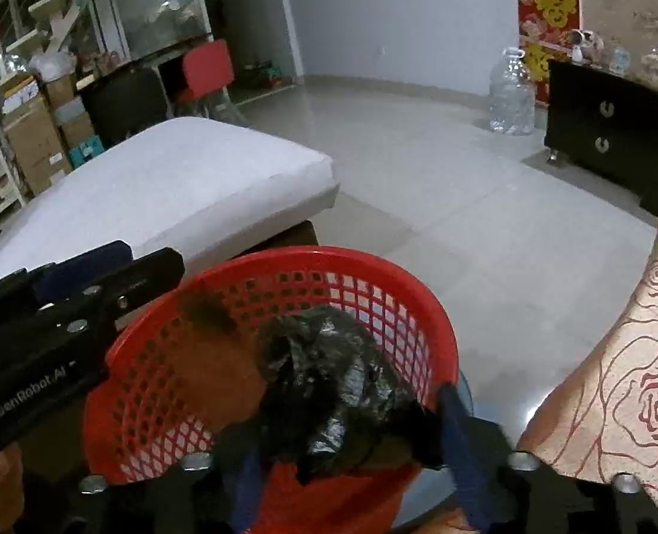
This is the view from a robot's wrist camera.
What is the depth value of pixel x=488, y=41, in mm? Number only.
1573

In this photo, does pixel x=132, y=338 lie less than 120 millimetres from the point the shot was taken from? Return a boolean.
False

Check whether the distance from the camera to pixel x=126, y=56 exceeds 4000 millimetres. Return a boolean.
False

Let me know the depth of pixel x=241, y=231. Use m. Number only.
0.467

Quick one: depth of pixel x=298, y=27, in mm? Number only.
2949

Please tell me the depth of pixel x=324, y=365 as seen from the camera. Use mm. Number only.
121

